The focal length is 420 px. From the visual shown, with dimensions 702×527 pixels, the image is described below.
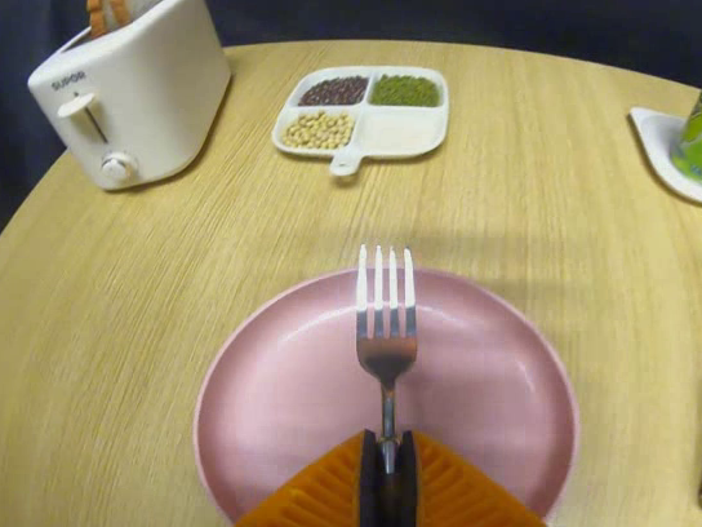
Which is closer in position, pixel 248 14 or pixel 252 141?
pixel 252 141

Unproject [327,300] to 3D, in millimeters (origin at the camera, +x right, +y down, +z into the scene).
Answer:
(-15, 26, 256)

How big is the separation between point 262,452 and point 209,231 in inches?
8.09

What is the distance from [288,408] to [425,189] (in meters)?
0.216

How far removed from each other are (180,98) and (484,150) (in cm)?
28.3

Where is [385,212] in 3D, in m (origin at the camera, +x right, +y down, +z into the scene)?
(0.026, -0.045, 0.322)

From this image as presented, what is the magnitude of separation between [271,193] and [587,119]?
1.070 feet

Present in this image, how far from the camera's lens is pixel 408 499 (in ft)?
0.307

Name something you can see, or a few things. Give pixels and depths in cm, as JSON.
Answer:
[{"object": "pink plate", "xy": [276, 403], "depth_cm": 23.0}]

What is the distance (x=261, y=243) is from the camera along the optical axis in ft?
1.051

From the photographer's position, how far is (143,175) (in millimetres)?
361

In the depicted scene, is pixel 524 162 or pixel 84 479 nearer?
pixel 84 479

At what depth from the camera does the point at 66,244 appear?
353 millimetres

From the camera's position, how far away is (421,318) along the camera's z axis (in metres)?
0.252

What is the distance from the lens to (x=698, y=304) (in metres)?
0.230

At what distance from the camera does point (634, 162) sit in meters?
0.320

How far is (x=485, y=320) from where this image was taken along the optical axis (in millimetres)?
238

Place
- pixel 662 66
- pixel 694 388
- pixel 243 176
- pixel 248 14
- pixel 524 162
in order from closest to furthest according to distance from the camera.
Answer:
1. pixel 694 388
2. pixel 524 162
3. pixel 243 176
4. pixel 662 66
5. pixel 248 14
